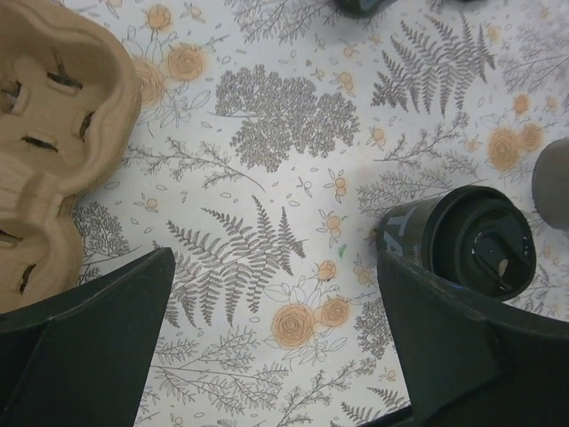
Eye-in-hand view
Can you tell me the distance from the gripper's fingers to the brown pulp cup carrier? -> 0.191 m.
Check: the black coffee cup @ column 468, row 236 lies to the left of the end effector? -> No.
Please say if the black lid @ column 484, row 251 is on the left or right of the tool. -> Right.
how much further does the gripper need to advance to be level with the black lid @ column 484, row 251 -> 0.052 m.
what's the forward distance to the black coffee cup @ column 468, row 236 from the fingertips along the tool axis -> 0.056 m.
